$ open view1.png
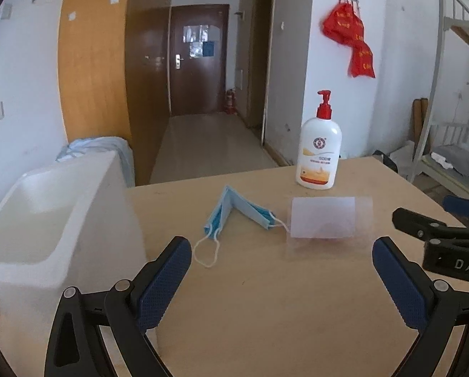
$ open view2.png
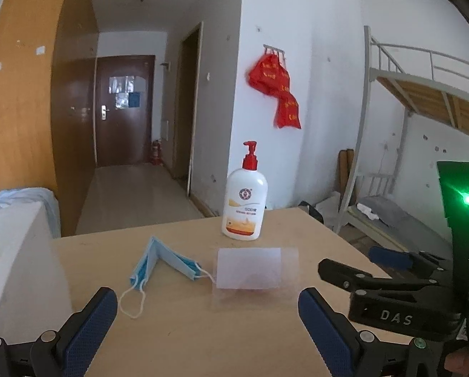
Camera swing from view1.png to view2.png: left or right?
right

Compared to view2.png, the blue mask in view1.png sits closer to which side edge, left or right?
right

